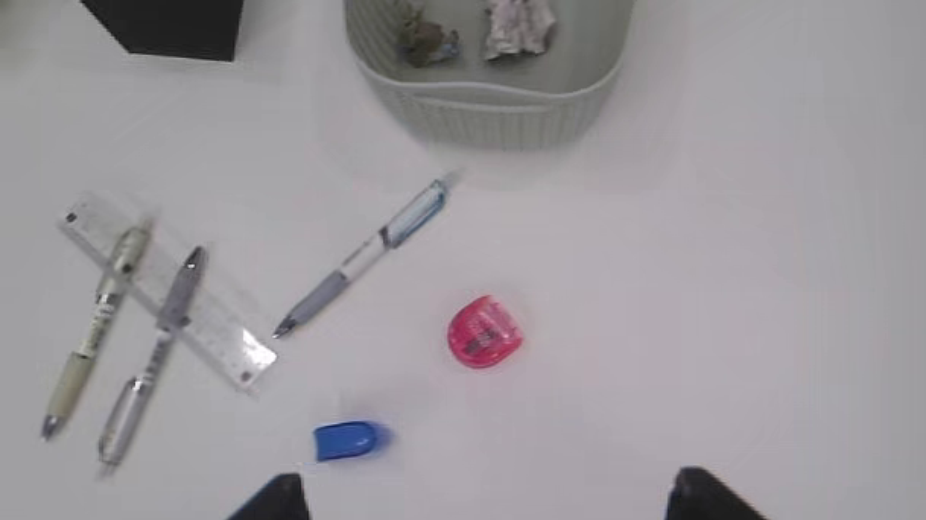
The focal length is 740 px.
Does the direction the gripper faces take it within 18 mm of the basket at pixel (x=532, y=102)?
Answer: no
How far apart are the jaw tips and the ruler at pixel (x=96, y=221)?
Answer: 438 mm
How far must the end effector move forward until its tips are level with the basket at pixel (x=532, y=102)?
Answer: 299 mm
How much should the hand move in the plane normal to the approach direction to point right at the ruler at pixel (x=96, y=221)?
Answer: 235 mm to the left, then 56 mm down
